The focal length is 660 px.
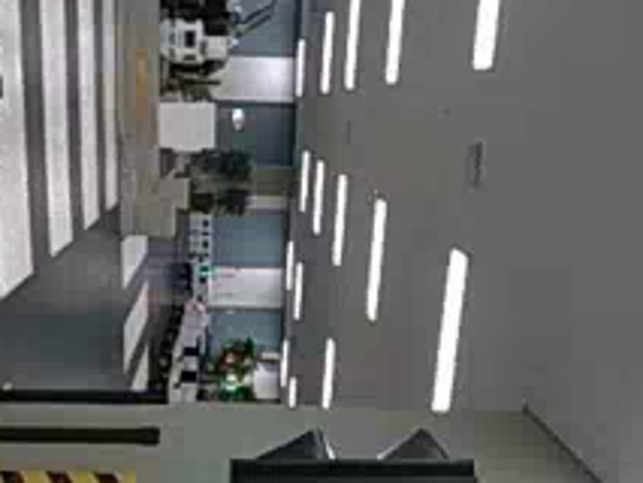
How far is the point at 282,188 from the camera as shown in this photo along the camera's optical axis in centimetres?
1544.5

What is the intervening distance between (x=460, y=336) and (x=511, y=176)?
46.73 inches

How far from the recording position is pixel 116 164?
6347 millimetres

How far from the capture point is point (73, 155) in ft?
15.006

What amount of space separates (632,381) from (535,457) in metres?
0.588

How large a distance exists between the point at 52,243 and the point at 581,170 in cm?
304.7

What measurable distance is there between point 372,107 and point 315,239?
4083 mm

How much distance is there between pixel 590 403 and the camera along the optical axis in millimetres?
2905

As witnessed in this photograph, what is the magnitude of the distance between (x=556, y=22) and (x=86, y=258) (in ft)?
11.889

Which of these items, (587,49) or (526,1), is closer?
(587,49)

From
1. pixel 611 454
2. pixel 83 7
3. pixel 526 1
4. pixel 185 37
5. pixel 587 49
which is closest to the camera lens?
pixel 611 454

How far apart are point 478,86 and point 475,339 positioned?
5.348ft

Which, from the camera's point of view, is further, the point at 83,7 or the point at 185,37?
the point at 185,37

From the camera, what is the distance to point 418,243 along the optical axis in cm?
552.6

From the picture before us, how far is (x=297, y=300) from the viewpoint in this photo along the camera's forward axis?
1320.9cm

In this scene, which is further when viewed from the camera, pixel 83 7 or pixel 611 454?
pixel 83 7

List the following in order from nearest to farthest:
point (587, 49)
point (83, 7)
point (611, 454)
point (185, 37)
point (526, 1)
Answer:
point (611, 454)
point (587, 49)
point (526, 1)
point (83, 7)
point (185, 37)

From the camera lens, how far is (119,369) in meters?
6.519

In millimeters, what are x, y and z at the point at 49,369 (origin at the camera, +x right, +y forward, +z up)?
(-1755, 4014, -827)

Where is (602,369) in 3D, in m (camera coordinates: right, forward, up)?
(1.151, 2.825, -0.538)

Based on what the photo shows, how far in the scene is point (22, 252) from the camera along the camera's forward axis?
3462mm

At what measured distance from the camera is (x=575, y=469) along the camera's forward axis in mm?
2876

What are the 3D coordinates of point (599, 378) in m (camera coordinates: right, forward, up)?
(1.152, 2.853, -0.582)
